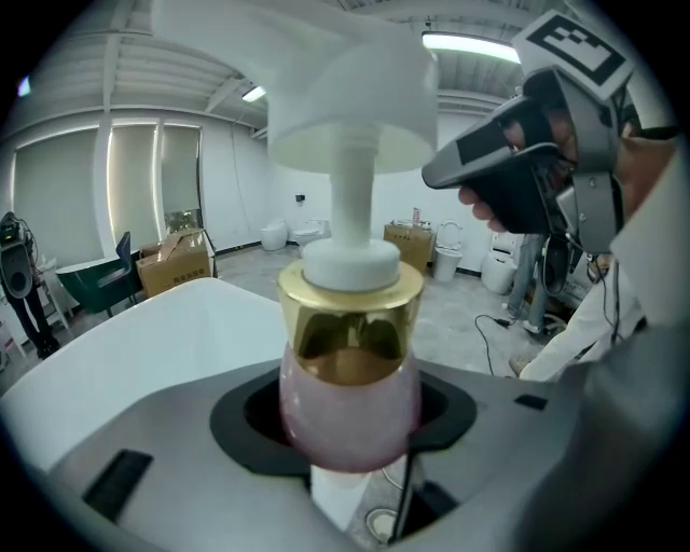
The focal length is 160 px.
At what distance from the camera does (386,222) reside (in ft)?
8.931

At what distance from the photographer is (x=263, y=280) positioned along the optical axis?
6.385 feet

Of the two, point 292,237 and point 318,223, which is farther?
point 292,237

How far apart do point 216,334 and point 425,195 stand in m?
2.944

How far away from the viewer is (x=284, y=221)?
360.0 centimetres

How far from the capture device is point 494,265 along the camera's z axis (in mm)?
1704

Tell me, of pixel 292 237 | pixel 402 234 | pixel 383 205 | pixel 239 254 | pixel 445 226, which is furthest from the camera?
pixel 292 237

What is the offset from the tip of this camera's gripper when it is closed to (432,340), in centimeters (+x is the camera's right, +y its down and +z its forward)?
(67.3, 43.2, 98.4)

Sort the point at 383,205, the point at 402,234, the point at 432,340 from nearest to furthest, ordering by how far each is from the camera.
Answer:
the point at 432,340
the point at 402,234
the point at 383,205

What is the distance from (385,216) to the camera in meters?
2.698

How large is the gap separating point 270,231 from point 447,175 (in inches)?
139.57

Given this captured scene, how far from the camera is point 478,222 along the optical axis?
201.9cm

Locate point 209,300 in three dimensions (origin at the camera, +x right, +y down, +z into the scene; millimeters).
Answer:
(-487, 88, 496)

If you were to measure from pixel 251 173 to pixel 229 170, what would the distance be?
561mm

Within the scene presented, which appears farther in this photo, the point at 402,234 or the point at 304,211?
the point at 304,211

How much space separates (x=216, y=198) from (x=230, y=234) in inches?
32.85

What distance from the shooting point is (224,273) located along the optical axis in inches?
83.29

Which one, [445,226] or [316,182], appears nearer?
[445,226]

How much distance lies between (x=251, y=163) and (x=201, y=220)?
1744 mm

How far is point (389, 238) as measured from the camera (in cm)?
194.5

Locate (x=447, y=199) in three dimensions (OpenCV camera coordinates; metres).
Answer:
(1.634, -1.188, 2.140)

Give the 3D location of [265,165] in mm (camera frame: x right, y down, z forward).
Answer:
(-1915, -2761, 3370)

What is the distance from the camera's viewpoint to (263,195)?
3.607 metres

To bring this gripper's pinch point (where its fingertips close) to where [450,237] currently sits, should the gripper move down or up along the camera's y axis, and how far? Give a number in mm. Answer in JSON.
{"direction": "up", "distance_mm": 634}

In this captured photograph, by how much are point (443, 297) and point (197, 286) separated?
2080 mm

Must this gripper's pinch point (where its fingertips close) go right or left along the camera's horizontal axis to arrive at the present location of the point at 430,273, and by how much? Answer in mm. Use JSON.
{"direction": "right", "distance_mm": 1346}

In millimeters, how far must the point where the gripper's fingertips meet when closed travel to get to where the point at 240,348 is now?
517
